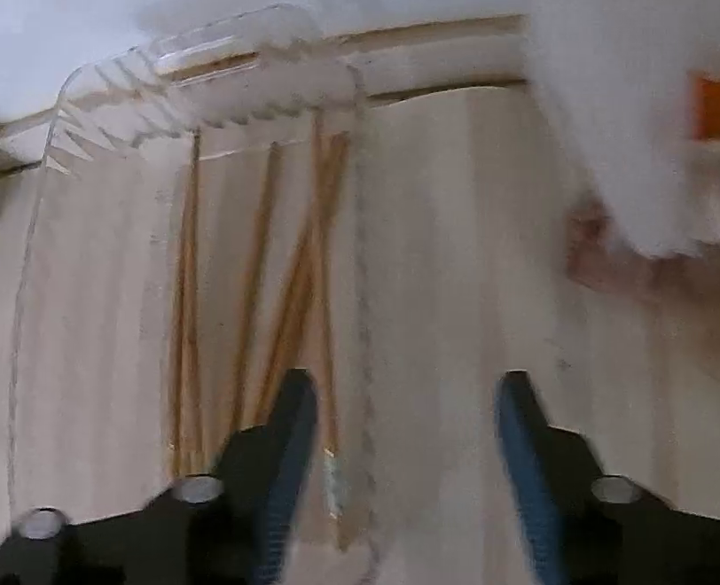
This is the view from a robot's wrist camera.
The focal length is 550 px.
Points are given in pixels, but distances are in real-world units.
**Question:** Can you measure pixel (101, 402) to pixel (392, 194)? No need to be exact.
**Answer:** 213 mm

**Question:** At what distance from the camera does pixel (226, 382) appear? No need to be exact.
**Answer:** 279 mm

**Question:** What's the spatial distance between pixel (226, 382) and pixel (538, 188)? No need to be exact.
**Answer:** 188 mm

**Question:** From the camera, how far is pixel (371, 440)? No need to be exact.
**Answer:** 255 mm

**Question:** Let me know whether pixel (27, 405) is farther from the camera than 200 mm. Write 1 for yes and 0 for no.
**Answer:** 1

